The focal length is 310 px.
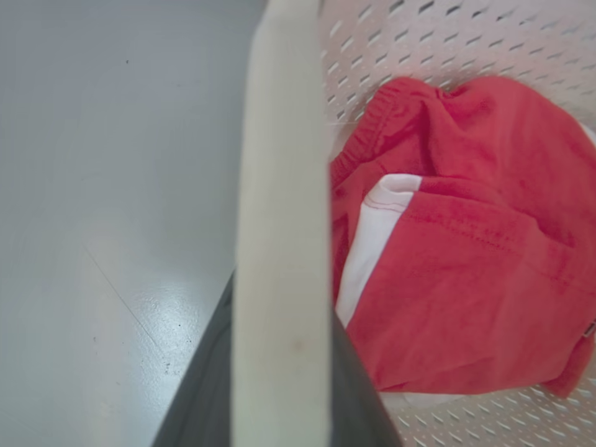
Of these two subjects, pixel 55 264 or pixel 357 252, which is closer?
pixel 357 252

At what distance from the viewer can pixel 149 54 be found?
0.803ft

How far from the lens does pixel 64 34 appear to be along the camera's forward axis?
0.229 metres

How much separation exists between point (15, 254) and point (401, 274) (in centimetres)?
28.2

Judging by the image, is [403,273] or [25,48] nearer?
[403,273]

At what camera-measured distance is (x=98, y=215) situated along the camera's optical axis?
0.776 ft

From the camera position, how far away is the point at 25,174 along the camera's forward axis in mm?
224

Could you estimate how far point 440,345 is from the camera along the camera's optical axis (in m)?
0.158

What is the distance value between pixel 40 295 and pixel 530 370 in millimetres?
338

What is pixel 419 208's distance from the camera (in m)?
0.148

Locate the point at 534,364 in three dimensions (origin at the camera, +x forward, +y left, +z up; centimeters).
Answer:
(18.4, -14.1, -8.4)

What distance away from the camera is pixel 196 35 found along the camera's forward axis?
25.0 cm

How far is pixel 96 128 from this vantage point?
0.237 metres

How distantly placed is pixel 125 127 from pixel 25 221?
0.110 metres

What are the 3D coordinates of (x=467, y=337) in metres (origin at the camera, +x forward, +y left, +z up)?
(0.160, -0.087, -0.059)

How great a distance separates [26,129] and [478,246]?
13.03 inches

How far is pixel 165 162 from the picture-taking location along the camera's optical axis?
24.4cm

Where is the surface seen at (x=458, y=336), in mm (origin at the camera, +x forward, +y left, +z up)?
(159, -82, -58)

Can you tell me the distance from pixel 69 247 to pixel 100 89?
0.134 m

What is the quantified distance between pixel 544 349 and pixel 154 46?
0.360 m
